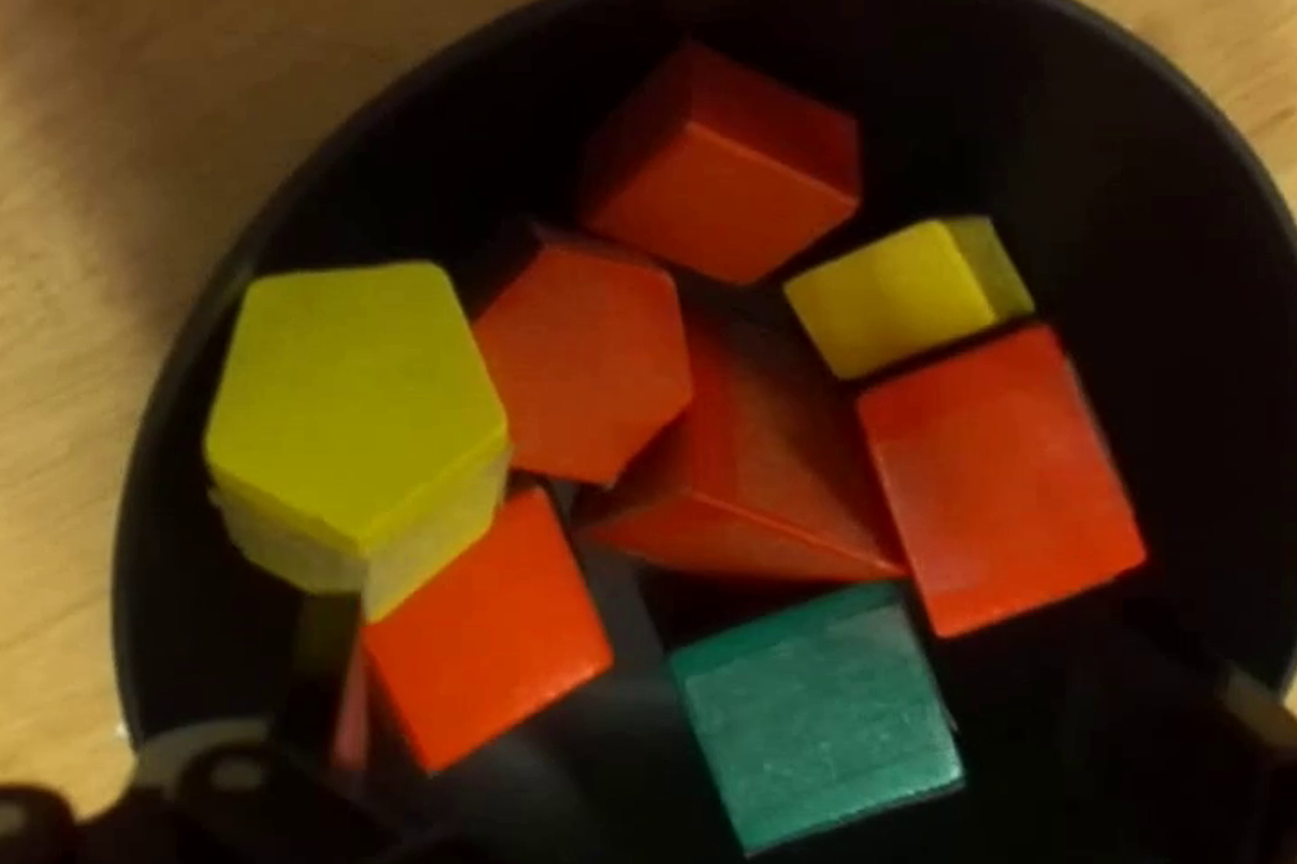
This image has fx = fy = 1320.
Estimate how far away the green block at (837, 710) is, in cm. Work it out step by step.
True size ≈ 3.9 cm
Edge pixels: (707, 757), (930, 677)
Size in the image = √((930 - 707)² + (757 - 677)²) = 237 px
Depth = focal length × true size / size in the image = 1320 × 3.9 / 237 = 21.7 cm
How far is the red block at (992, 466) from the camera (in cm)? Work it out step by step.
True size ≈ 4.0 cm
Edge pixels: (951, 358), (1045, 604)
Size in the image = √((1045 - 951)² + (604 - 358)²) = 263 px
Depth = focal length × true size / size in the image = 1320 × 4.0 / 263 = 20.1 cm
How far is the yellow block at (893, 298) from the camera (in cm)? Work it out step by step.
True size ≈ 3.1 cm
Edge pixels: (808, 331), (1006, 256)
Size in the image = √((1006 - 808)² + (331 - 256)²) = 212 px
Depth = focal length × true size / size in the image = 1320 × 3.1 / 212 = 19.3 cm
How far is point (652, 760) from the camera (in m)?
0.251
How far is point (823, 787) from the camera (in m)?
0.222
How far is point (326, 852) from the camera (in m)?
0.101
